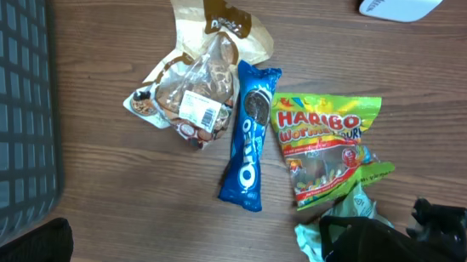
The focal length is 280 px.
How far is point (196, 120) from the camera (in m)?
0.352
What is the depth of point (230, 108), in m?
0.360
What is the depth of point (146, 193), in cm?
39.6
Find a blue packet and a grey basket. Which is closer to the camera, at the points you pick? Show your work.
Blue packet: pixel (240, 190), depth ≈ 35.4 cm
Grey basket: pixel (0, 162), depth ≈ 25.1 cm
Compare the depths: 25.1 < 35.4
Closer to the camera: grey basket
